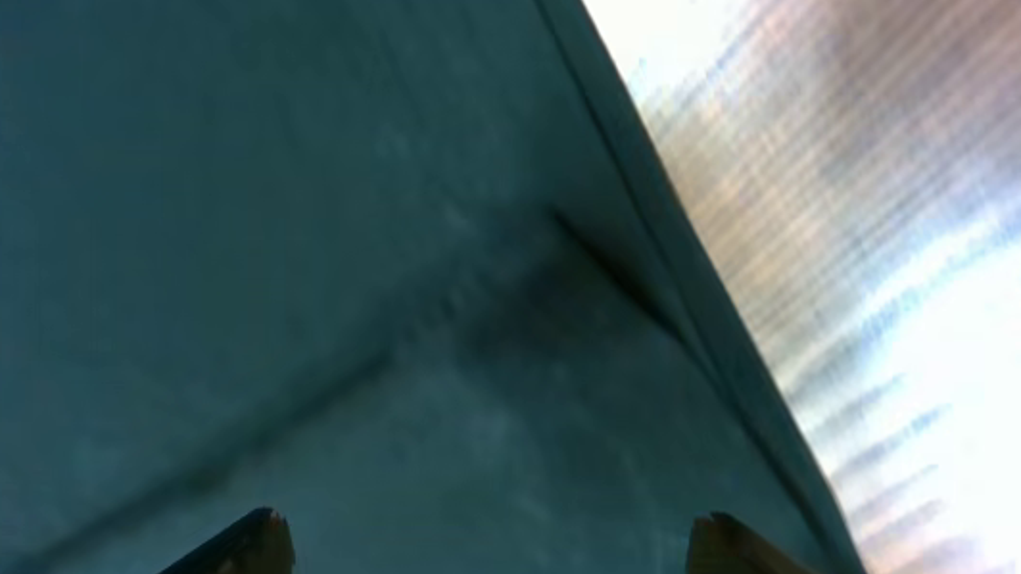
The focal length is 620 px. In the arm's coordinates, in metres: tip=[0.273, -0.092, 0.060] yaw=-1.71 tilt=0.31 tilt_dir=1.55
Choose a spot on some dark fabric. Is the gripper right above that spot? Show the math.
Dark fabric: at (227, 317)
Spot straight below the gripper: (575, 337)
Error right in the picture ≈ -0.107 m
Error up in the picture ≈ -0.013 m, after correcting for the viewing angle (in raw pixels, the point is above the landing spot)
Picture right, in the arm's axes = (cos(yaw), sin(yaw)) = (cos(-1.71), sin(-1.71)) = (-0.139, -0.990)
Picture up, in the arm's axes = (-sin(yaw), cos(yaw)) = (0.990, -0.139)
Move = error right × picture right + error up × picture up = -0.107 × (-0.139, -0.990) + (-0.013) × (0.990, -0.139) = (0.002, 0.108) m
Goal = tip + move = (0.273, -0.092) + (0.002, 0.108) = (0.275, 0.016) m
Length of the move = √(0.002² + 0.108²) = 0.108 m
Lined up (within 0.02 m)? 0.108 ≥ 0.02, so no
